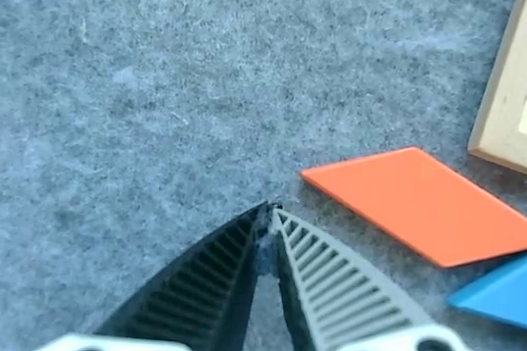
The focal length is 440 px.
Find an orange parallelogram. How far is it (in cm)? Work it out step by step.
Position in the image: (421, 206)
Opposite edges: (404, 243), (451, 170)
Size in pixels = sqrt((451 - 404)**2 + (243 - 170)**2) = 87 px
Real size ~ 2.4 cm
Distance = focal length * real size / size in pixels = 440 * 2.4 / 87 = 12.1 cm
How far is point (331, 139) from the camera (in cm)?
13.4
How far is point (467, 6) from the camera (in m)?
0.138
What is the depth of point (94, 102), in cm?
13.3
